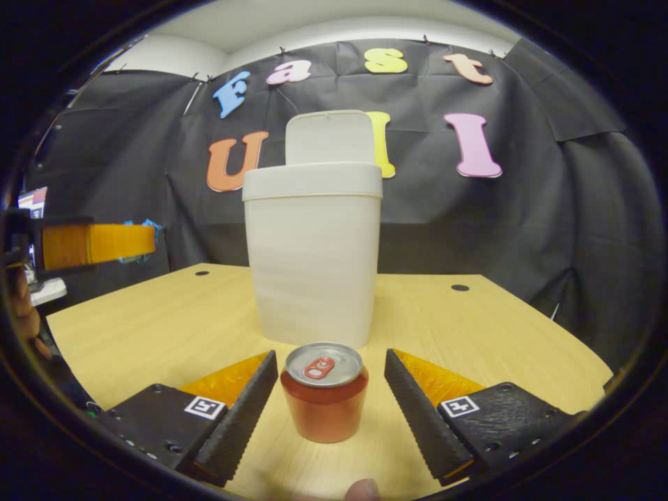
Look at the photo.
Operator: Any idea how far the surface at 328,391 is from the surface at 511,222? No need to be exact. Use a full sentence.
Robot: The estimated distance from the surface at 511,222 to the surface at 328,391 is 78 cm.
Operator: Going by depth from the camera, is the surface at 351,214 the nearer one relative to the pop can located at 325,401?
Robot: no
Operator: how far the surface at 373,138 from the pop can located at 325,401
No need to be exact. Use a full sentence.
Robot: A string stretched from the surface at 373,138 to the pop can located at 325,401 would measure 48 cm.
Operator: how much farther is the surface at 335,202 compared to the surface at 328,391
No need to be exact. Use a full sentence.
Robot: The surface at 335,202 is farther from the camera than the surface at 328,391 by 15 cm.
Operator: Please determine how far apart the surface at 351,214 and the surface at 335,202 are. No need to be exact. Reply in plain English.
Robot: Straight-line distance, the surface at 351,214 to the surface at 335,202: 3 cm.
